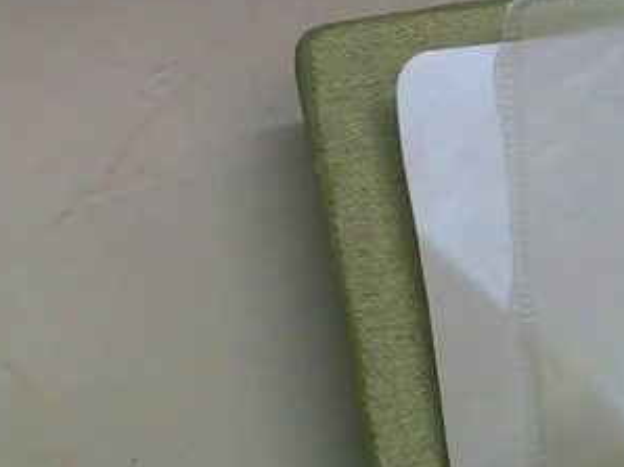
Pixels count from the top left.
[request] Say how far the surface at (486, 246) is from the surface at (59, 19).
[reply] 0.061 m.
[request] Need depth of the surface at (266, 202) from the camera.
[reply] 0.108 m.
[request] Work out how far the surface at (363, 453) is from the camera's viewpoint.
[reply] 0.110 m.
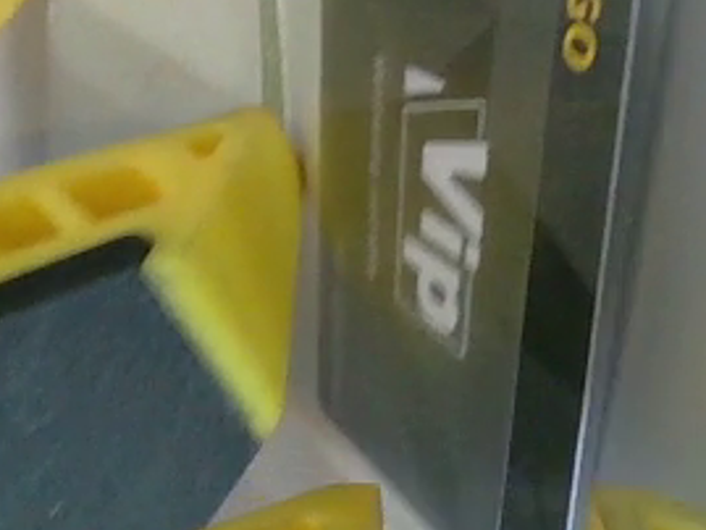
[request] Say how far the surface at (30, 300) is from the surface at (465, 48).
[reply] 0.053 m.
[request] Need depth of the surface at (30, 300) from the camera.
[reply] 0.106 m.
[request] Work out how far the surface at (691, 308) is from the camera's viewpoint.
[reply] 0.103 m.
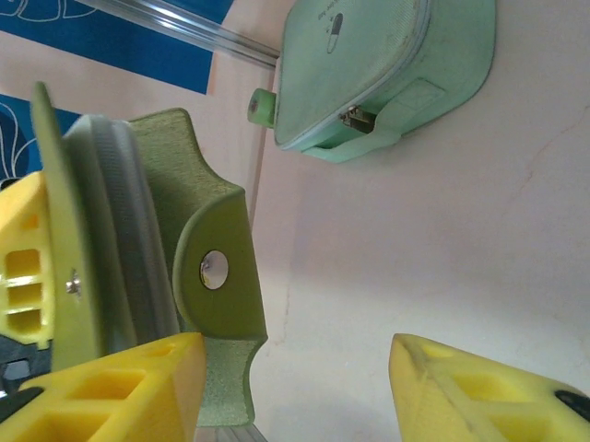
[request] Say how far the surface at (384, 301) is from the surface at (553, 325).
[reply] 0.157 m.
[request] Need depth of the surface at (553, 325) from the camera.
[reply] 0.226 m.
[request] Work out how far the surface at (310, 86) is from the camera's viewpoint.
[reply] 0.404 m.
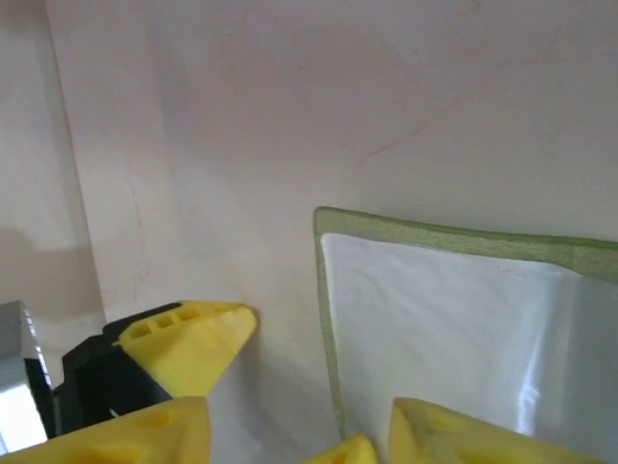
[request] Say how far the surface at (305, 82) is from the surface at (346, 249).
[reply] 0.062 m.
[request] Need depth of the surface at (305, 82) from the camera.
[reply] 0.169 m.
[request] Work out how far the surface at (203, 245) is from the camera's viewpoint.
[reply] 0.271 m.
